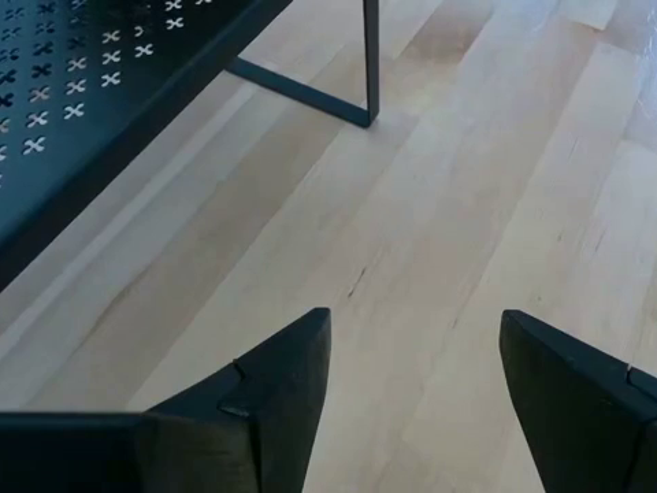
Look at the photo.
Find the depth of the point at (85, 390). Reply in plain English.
The point at (85, 390) is at a depth of 26.3 cm.
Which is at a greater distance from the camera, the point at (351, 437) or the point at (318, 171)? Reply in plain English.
Of the pair the point at (351, 437) and the point at (318, 171), the one farther out is the point at (318, 171).
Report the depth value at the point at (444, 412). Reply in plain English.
Relative to the camera, the point at (444, 412) sits at a depth of 23.7 cm.
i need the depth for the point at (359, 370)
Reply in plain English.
The estimated depth of the point at (359, 370) from the camera is 25.3 cm.
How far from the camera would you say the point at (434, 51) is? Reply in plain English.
The scene depth at the point at (434, 51) is 36.9 cm.
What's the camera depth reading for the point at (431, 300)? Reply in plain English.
In this image, the depth of the point at (431, 300) is roughly 26.8 cm.
